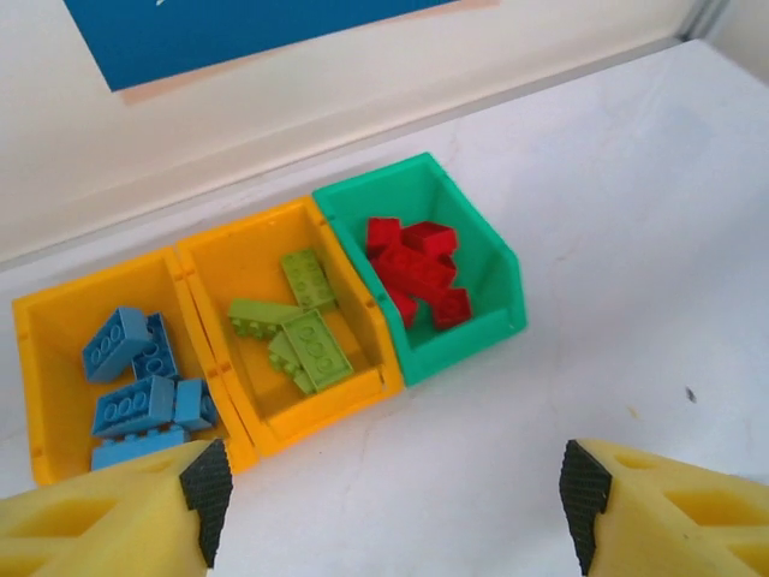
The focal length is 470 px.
When listing objects in order starting from the image's left edge, does the blue brick at pixel (121, 339) come before or after the gripper?
[a] after
[b] before
b
Pick the item nearer the photo's left edge: the light green lego at pixel (310, 287) or the blue brick at pixel (121, 339)?
[a] the blue brick
[b] the light green lego
a
From the camera's view, which side of the gripper is the light green lego at pixel (310, 287) not on, left or right?
[a] right
[b] left
a
